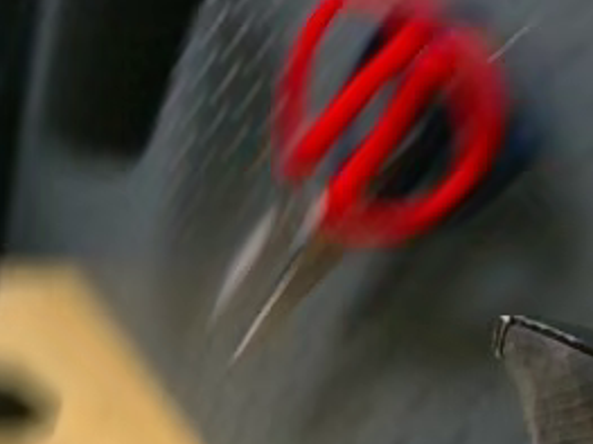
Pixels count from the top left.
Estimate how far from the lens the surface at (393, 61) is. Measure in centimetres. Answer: around 31.5 centimetres
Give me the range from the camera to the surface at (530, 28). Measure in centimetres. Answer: around 31.4 centimetres
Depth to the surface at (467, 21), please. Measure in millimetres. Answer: around 335 millimetres
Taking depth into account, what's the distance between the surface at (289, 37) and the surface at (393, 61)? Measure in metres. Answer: around 0.116 metres
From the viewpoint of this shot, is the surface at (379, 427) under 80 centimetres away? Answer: yes
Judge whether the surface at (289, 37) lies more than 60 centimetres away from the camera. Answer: no
